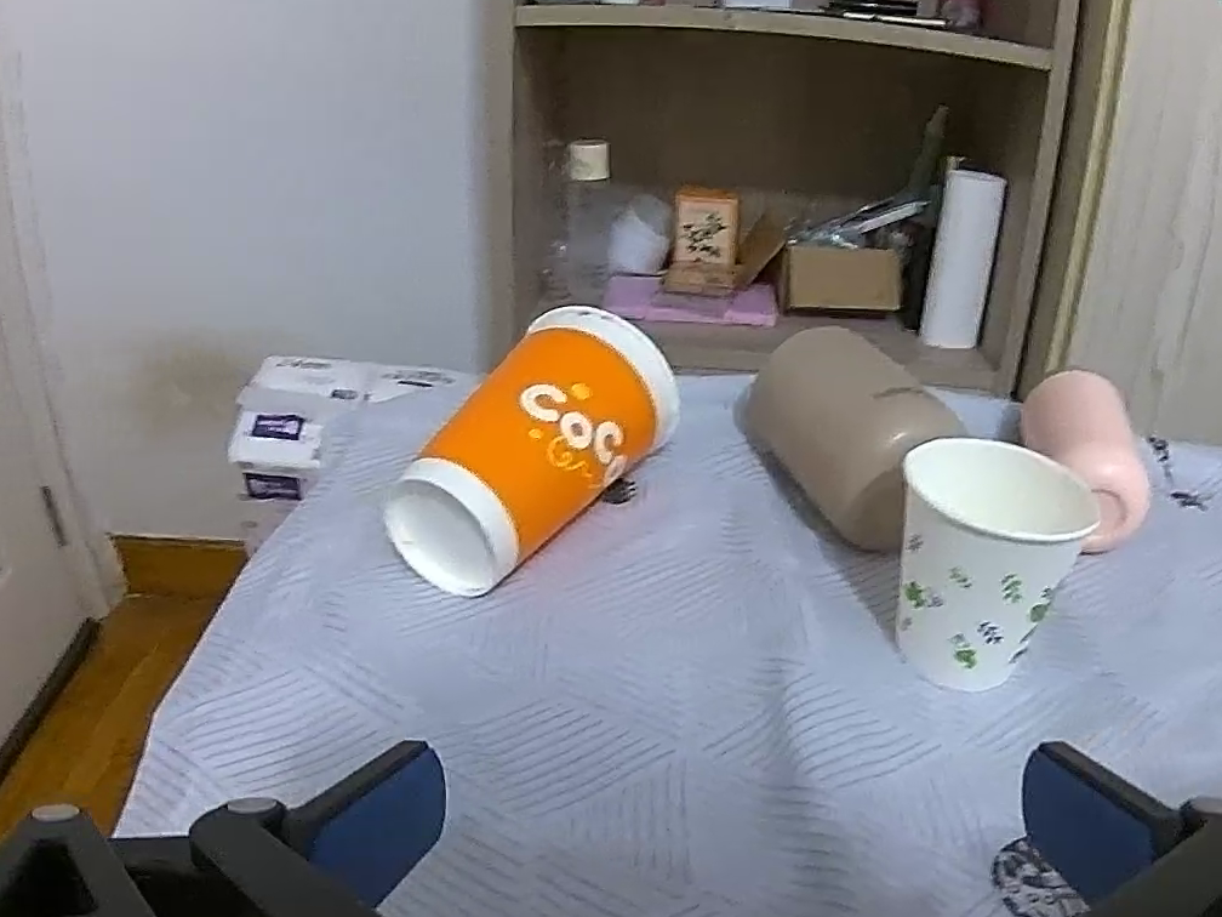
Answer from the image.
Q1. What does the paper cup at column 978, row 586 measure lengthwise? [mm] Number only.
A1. 98

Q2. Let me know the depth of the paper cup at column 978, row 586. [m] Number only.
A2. 0.317

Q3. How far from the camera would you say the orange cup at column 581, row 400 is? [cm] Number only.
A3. 39.2

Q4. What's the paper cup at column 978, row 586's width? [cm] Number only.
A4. 6.3

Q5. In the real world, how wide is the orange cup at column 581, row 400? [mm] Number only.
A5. 71

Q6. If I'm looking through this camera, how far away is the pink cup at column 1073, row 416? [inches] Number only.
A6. 17.4

